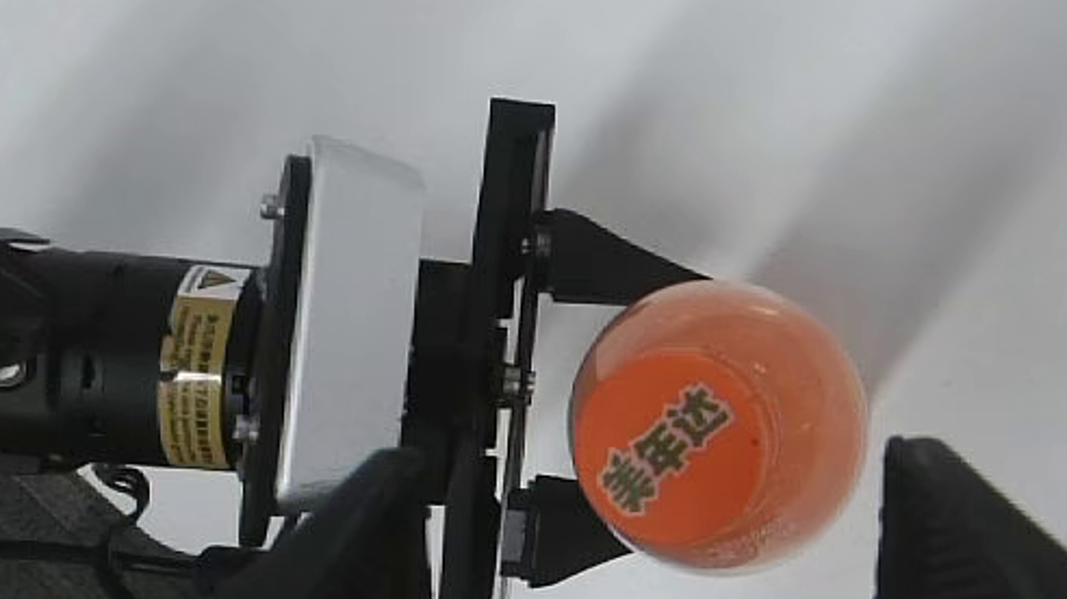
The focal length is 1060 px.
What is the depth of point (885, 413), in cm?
39.7
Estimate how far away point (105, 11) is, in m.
0.472
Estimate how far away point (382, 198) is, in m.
0.220
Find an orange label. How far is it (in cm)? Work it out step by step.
Location: (673, 428)
Endpoints: (575, 448), (766, 448)
Size in pixels = 766 − 575 = 191 px
Actual size ≈ 3.0 cm
Depth = focal length × actual size / size in pixels = 1060 × 3.0 / 191 = 16.6 cm
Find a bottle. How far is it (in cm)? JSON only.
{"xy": [716, 402], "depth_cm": 16.3}
